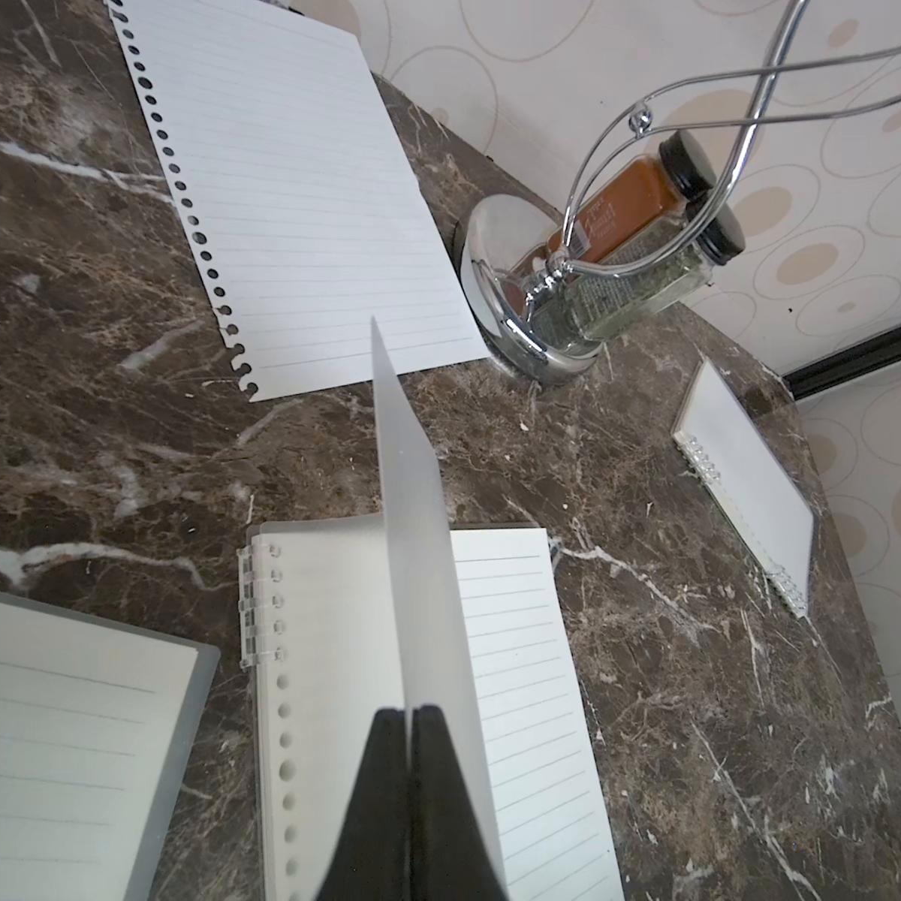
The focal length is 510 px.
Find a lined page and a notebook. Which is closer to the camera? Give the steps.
Lined page: at (316, 245), depth ≈ 28.8 cm
Notebook: at (717, 436), depth ≈ 49.3 cm
Depths: 28.8 < 49.3
Closer to the camera: lined page
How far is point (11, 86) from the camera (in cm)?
21.9
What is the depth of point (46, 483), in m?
0.179
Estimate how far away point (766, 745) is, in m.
0.377
